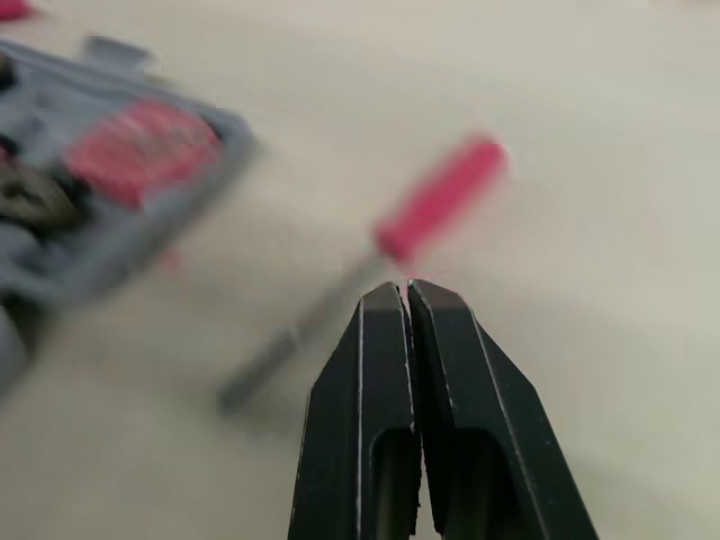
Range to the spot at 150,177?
approx. 183 mm

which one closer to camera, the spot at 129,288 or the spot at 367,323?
the spot at 367,323

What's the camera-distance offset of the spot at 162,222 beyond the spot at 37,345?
approx. 31 mm

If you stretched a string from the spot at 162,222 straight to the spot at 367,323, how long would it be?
approx. 138 mm

